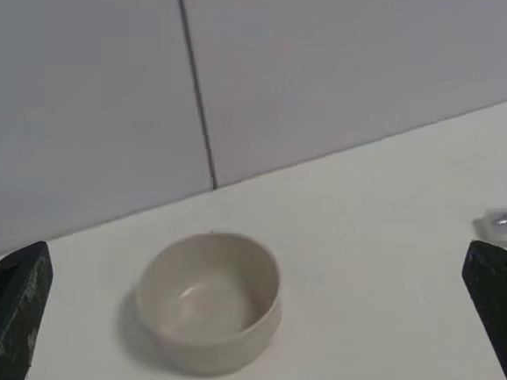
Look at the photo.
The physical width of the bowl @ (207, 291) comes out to 114 millimetres.
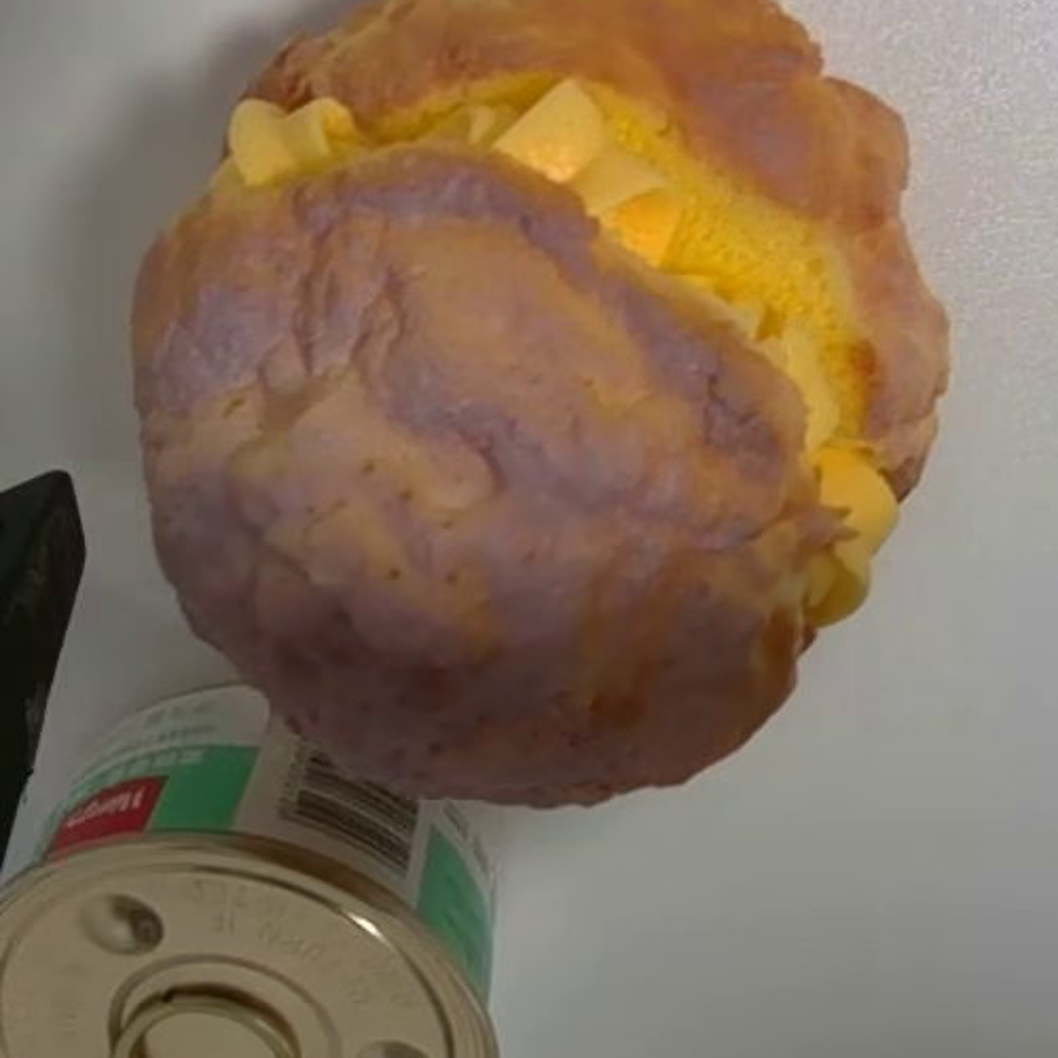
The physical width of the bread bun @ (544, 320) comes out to 65 millimetres.
